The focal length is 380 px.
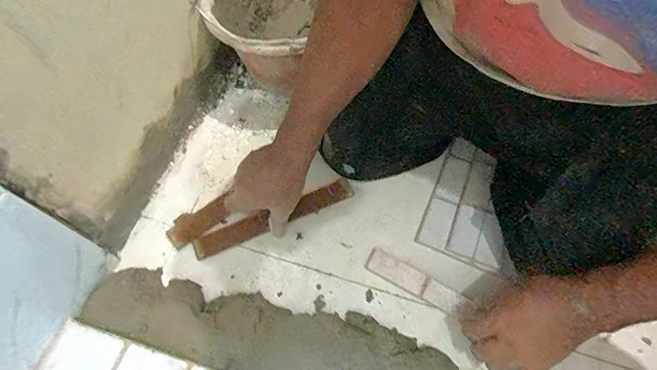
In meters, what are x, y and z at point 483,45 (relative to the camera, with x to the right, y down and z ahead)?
(0.150, -0.134, 0.367)

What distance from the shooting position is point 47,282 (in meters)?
0.430

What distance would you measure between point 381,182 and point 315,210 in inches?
4.45

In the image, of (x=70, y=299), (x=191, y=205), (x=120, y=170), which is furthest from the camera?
(x=191, y=205)

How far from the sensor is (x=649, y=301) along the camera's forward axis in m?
0.348

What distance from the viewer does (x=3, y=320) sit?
1.270ft

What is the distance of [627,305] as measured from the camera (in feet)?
1.183

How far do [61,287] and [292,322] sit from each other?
0.918ft

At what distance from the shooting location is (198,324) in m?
0.490

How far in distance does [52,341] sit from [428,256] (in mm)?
494

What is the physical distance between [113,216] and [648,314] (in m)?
0.625

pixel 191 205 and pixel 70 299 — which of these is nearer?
pixel 70 299

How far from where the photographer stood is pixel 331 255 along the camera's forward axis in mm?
555

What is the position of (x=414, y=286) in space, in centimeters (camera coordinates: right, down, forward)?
(12.0, 14.0, 52.7)

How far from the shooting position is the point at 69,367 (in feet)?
1.479

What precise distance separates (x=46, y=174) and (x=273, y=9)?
1.529 ft

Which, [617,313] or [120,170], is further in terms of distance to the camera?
[120,170]

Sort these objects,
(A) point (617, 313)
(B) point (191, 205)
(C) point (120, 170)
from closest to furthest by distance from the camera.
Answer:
(A) point (617, 313), (C) point (120, 170), (B) point (191, 205)

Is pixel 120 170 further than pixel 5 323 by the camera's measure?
Yes

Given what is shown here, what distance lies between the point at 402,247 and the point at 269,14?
476mm

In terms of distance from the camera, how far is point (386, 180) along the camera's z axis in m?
0.599

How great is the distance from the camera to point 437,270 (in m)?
0.535

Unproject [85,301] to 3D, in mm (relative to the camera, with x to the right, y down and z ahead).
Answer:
(-311, 148, 487)
